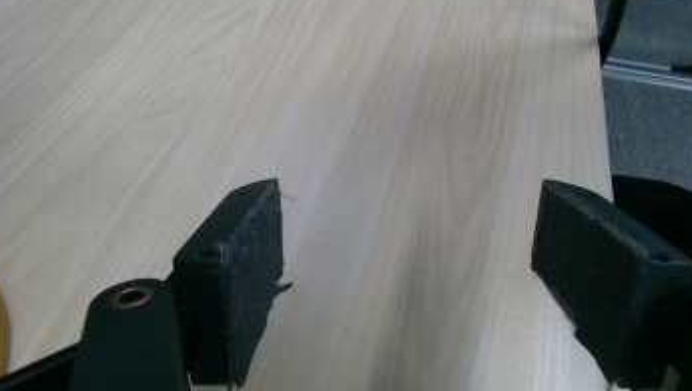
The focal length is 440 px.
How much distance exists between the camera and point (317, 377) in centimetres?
16.5

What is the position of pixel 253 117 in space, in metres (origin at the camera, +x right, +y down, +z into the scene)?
(-0.052, -0.044, 0.249)

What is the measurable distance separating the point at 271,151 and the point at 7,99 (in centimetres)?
17.0

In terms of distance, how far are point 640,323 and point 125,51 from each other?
0.316 m

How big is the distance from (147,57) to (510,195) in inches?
9.45

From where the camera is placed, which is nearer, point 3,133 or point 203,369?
point 203,369

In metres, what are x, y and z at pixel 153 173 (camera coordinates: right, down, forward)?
(-0.098, -0.011, 0.228)

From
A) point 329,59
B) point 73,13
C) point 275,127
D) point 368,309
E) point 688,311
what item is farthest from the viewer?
point 73,13

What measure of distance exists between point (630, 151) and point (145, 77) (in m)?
1.119

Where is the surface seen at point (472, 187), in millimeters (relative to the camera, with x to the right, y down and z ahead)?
(63, -4, 212)

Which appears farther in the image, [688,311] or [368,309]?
[368,309]

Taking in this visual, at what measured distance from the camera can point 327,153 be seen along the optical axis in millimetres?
230

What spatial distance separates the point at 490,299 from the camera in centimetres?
17.8

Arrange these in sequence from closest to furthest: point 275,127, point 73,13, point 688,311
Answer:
point 688,311 < point 275,127 < point 73,13

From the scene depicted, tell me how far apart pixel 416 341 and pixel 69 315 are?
14.2 cm

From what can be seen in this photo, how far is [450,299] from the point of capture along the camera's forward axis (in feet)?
0.588

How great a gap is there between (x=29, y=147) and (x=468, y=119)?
240 millimetres

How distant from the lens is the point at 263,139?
0.238 meters

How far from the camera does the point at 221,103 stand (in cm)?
25.7

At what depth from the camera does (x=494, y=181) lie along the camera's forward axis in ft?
0.699

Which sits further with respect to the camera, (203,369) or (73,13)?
(73,13)

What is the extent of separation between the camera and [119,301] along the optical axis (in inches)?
2.73

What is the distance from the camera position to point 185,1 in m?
0.325
